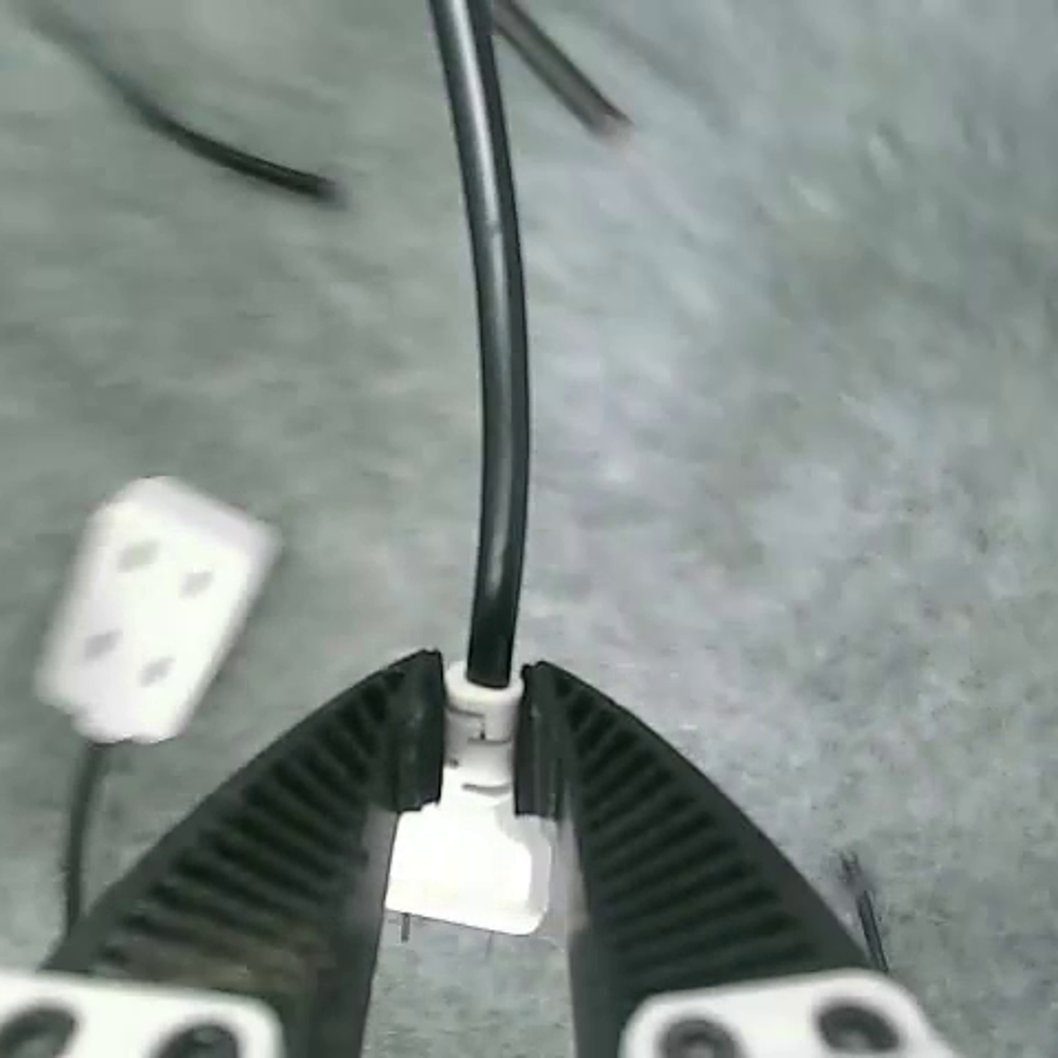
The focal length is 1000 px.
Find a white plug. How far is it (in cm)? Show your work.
Location: (173, 563)
Endpoints: (70, 578), (224, 655)
Size in pixels = sqrt((224 - 70)^2 + (655 - 578)^2) = 172 px
Real size: about 3.9 cm
Depth = focal length * real size / size in pixels = 1000 * 3.9 / 172 = 22.7 cm
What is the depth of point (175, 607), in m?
0.224
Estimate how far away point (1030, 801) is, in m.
0.242
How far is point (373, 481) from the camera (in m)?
0.218
